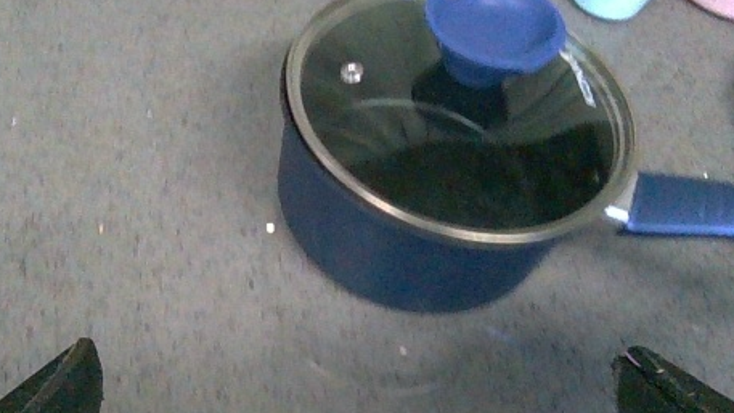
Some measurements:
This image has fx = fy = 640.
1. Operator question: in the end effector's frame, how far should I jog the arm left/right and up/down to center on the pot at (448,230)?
You'd move 5.4 cm right and 5.9 cm down.
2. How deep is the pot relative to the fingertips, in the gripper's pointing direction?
About 14.6 cm.
